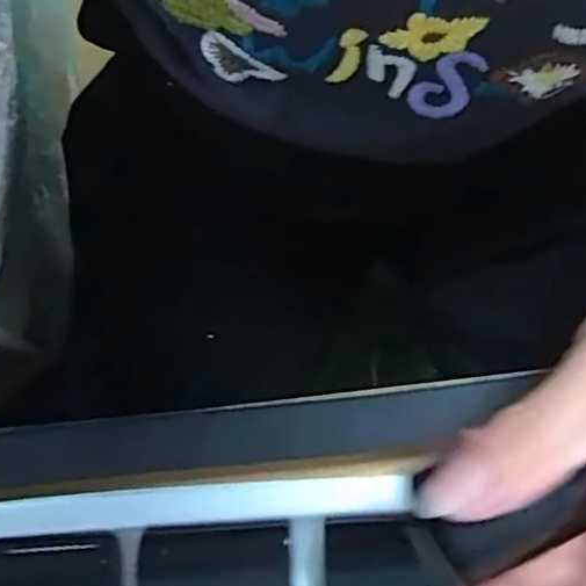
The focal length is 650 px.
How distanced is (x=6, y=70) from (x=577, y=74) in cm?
33.9

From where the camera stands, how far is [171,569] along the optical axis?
0.904 feet

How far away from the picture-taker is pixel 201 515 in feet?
0.913

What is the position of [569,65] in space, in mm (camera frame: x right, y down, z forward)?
(105, -86, 230)

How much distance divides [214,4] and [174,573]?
0.220 meters

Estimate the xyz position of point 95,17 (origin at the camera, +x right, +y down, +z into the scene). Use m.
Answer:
(-0.117, -0.166, 0.392)

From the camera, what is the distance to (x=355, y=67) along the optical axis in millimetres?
256

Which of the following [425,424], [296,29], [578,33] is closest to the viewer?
[578,33]

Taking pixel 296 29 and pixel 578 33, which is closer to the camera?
pixel 578 33

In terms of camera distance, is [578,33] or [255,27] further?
[255,27]

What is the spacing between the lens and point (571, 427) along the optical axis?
0.164 metres

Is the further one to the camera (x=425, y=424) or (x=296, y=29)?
(x=425, y=424)

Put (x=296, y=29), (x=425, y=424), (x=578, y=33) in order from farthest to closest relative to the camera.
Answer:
(x=425, y=424), (x=296, y=29), (x=578, y=33)

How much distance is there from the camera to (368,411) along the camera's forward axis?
0.277 metres

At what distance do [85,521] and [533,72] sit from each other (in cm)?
25.1

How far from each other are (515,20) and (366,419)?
6.52 inches

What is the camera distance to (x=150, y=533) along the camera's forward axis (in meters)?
0.276

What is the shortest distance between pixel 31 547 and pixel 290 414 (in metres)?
0.111

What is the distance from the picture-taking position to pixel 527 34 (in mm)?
214

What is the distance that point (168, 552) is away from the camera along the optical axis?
27.6 centimetres

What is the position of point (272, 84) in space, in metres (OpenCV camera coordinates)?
(-0.009, -0.095, 0.292)

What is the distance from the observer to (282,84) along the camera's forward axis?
290mm
